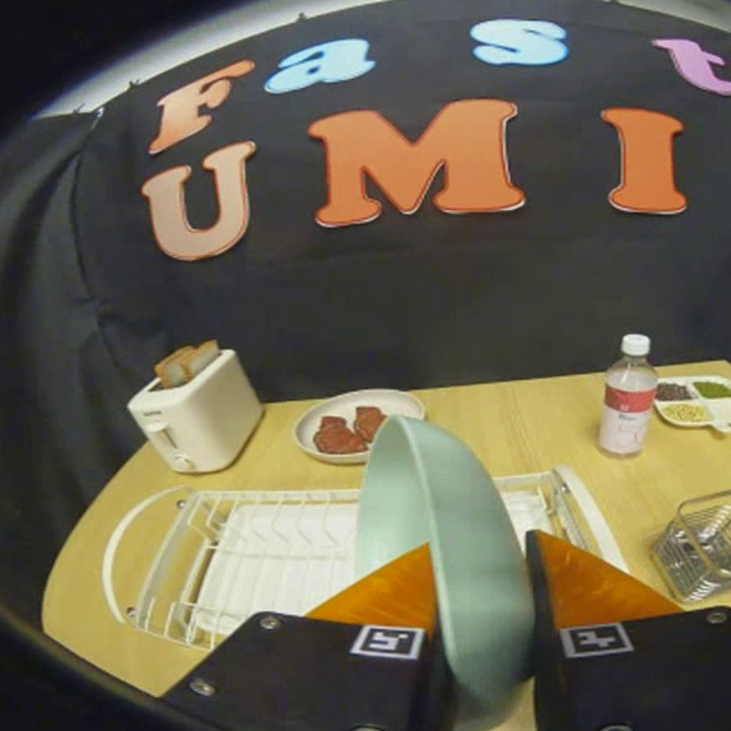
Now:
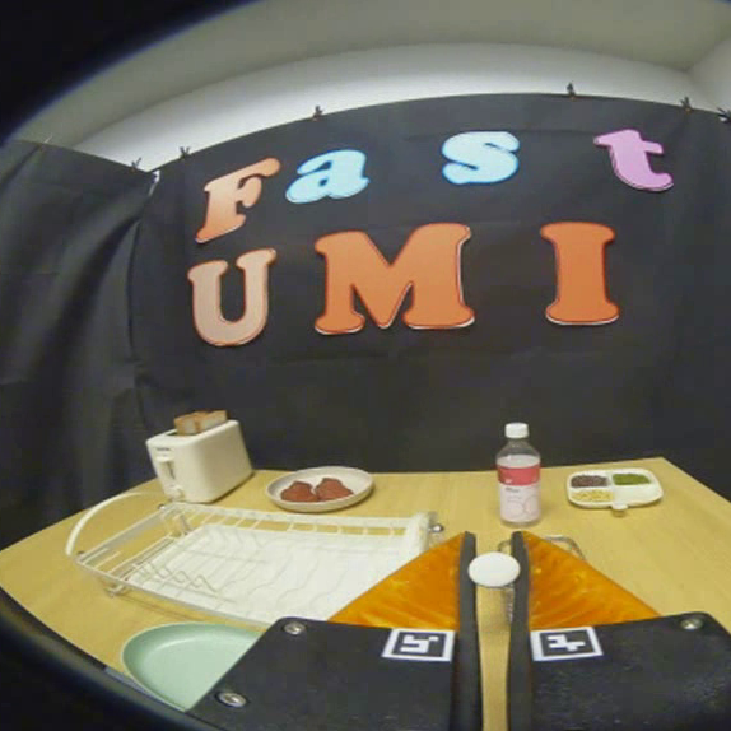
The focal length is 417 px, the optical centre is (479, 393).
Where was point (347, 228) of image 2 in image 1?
[351, 109]
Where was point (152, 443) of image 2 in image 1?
[137, 407]
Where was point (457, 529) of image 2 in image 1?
[547, 465]
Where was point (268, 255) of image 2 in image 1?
[244, 148]
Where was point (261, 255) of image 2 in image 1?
[235, 150]
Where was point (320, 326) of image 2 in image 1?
[322, 219]
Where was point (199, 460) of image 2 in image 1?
[199, 416]
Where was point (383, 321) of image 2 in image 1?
[408, 206]
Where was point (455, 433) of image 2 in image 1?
[505, 334]
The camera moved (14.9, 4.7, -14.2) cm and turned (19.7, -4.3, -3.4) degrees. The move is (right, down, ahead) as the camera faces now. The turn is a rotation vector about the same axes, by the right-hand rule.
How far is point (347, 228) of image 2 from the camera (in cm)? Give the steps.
Match in image 1: (351, 109)
Lens distortion: too large to triangulate
Depth: about 84.2 cm
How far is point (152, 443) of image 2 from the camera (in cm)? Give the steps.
Match in image 1: (137, 407)
Lens distortion: too large to triangulate
Depth: about 57.6 cm
